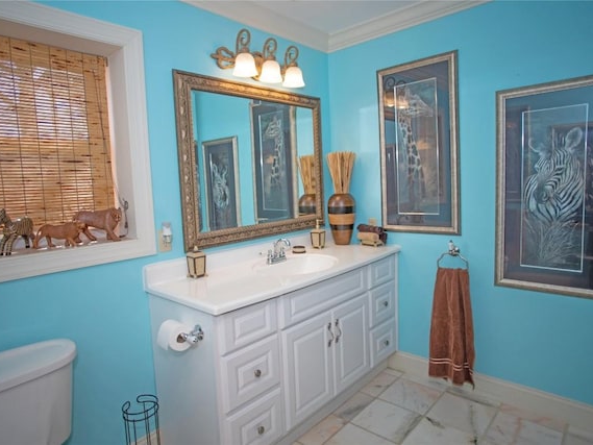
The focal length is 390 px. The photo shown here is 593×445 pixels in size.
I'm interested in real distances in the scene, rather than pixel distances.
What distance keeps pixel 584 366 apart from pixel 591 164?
40.1 inches

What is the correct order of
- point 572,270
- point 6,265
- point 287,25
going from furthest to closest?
point 287,25 > point 572,270 > point 6,265

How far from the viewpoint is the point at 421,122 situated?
93.8 inches

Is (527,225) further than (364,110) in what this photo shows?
No

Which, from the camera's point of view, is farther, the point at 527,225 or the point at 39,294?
the point at 527,225

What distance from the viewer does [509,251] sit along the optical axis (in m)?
2.16

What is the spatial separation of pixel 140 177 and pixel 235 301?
756mm

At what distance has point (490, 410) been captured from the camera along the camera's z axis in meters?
2.18

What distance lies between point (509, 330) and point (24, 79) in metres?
2.70

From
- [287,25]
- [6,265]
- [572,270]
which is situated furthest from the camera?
[287,25]

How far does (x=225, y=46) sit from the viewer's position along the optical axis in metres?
2.10

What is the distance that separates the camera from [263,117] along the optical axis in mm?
2324

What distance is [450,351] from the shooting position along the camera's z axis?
2310mm

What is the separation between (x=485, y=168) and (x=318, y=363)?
1.41 metres

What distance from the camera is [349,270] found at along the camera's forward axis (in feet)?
6.89

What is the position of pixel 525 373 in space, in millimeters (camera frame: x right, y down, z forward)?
(1277, 843, 2183)

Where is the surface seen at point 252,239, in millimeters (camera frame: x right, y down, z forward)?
(-261, 99, 2279)

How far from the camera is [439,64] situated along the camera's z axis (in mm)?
2289

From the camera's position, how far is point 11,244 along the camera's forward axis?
1.47m

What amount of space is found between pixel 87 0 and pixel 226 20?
736 mm

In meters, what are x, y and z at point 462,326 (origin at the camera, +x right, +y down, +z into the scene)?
(0.96, 0.60, 2.26)

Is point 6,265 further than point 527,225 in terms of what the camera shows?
No

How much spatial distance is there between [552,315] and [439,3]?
1.82 metres
